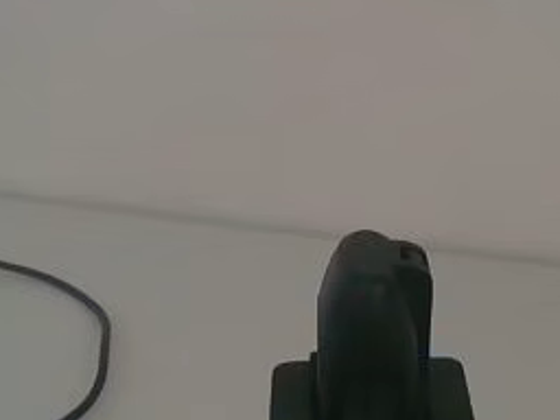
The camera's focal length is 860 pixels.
which one closer to camera, the point at (36, 84) or the point at (25, 296)? Answer: The point at (25, 296).
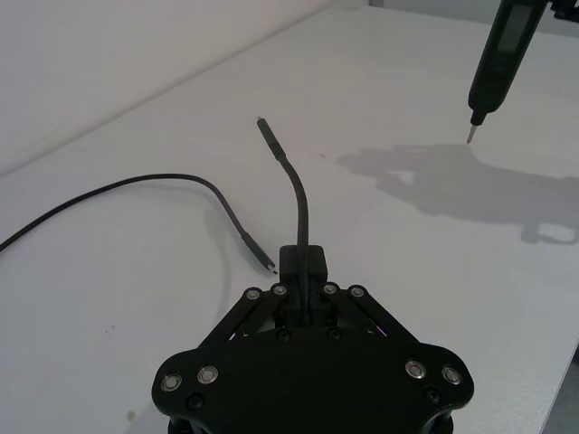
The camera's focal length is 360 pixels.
which one closer to camera, the point at (206, 229) or the point at (67, 150)? Answer: The point at (206, 229).
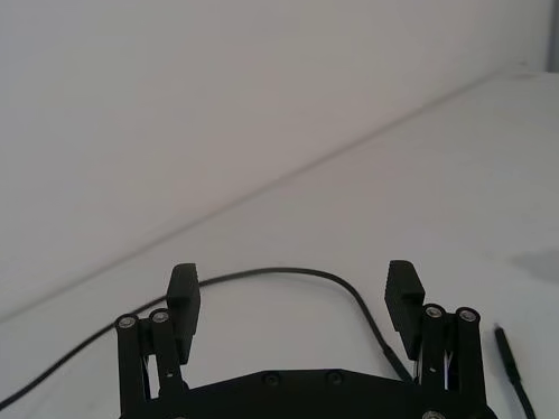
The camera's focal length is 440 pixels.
which one closer to camera, the point at (412, 392) or the point at (558, 323)? Answer: The point at (412, 392).
